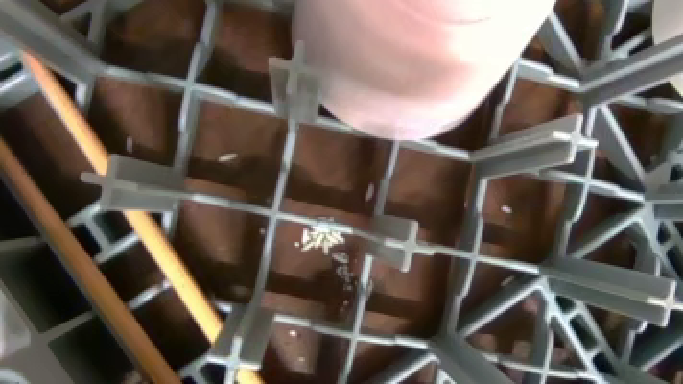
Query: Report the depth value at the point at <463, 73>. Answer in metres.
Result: about 0.160 m
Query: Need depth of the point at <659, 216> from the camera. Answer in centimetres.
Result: about 23.9 cm
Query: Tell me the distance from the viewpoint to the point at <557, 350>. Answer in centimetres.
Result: about 24.2 cm
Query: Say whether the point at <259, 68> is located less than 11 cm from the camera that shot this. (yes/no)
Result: no
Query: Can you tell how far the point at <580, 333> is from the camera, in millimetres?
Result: about 243 mm
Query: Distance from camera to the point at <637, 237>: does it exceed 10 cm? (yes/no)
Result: yes
